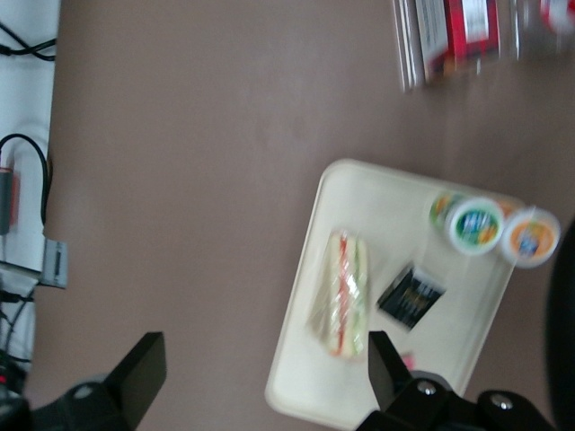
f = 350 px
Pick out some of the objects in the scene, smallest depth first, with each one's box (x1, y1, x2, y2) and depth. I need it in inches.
- red box: [445, 0, 499, 64]; 11.6 in
- clear plastic container: [511, 0, 575, 59]; 12.5 in
- clear plastic container: [394, 0, 500, 91]; 12.8 in
- white lidded cup: [500, 207, 561, 268]; 13.8 in
- white lidded cup: [429, 194, 504, 256]; 13.9 in
- small black packet: [377, 265, 445, 330]; 17.0 in
- white plastic tray: [266, 160, 520, 430]; 17.4 in
- wrapped sandwich: [309, 232, 368, 358]; 18.0 in

